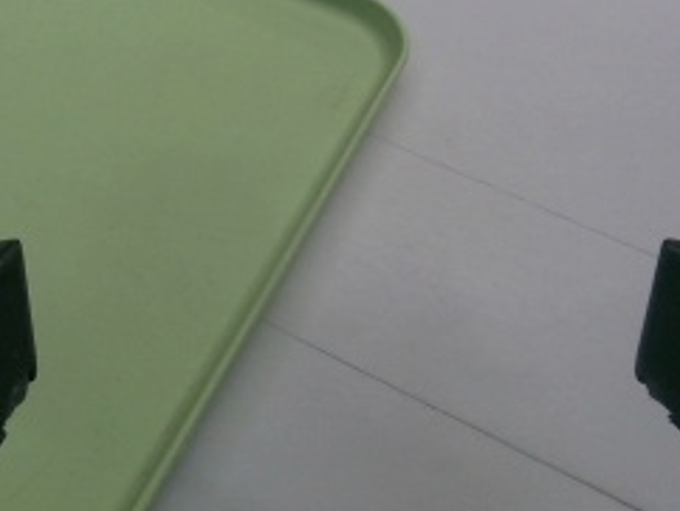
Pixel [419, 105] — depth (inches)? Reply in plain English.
The camera is separated from pixel [419, 105] by 10.6 inches.
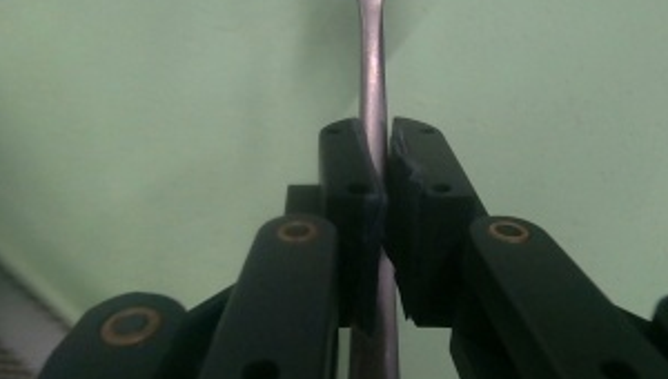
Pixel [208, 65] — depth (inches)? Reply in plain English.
The camera is separated from pixel [208, 65] by 5.4 inches.
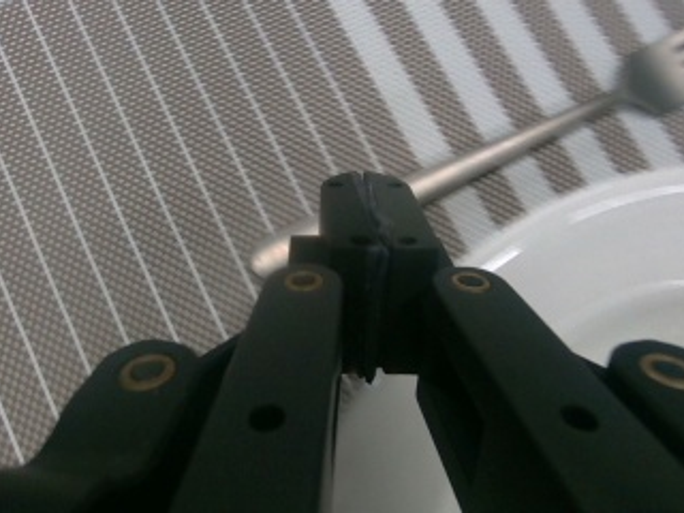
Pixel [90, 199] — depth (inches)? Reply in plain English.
The camera is separated from pixel [90, 199] by 5.1 inches.
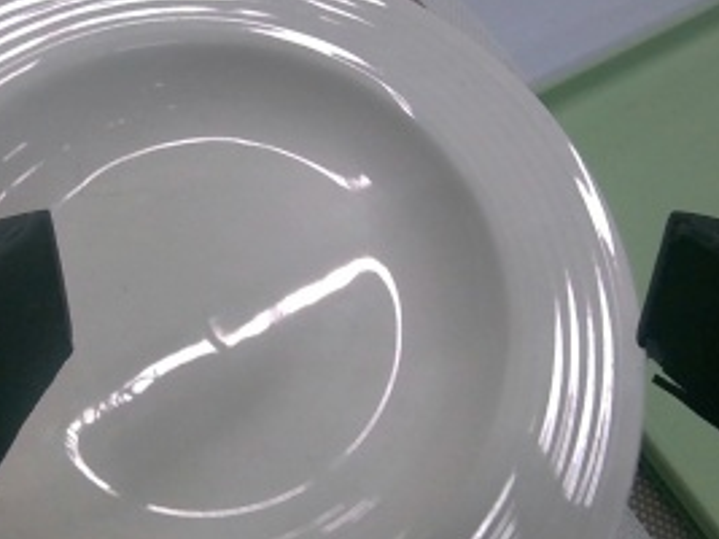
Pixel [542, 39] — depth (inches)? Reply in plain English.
The camera is separated from pixel [542, 39] by 9.2 inches.
